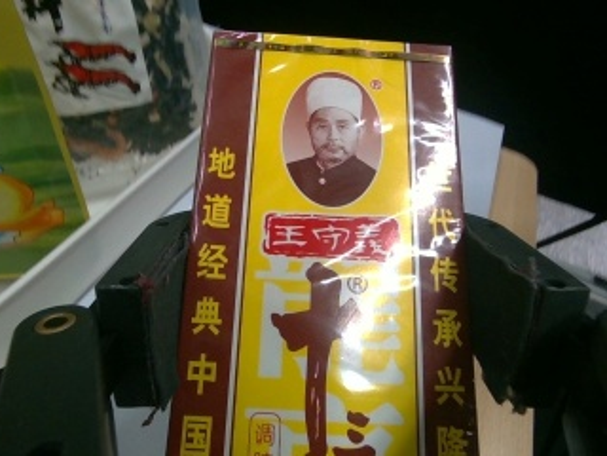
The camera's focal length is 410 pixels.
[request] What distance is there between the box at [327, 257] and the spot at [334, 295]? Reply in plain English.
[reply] 0.7 centimetres or so.
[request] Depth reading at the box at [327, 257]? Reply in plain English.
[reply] It's roughly 7.7 centimetres from the lens.
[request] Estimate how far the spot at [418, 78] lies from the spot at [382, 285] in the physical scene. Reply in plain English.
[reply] I'd say 4.6 centimetres.
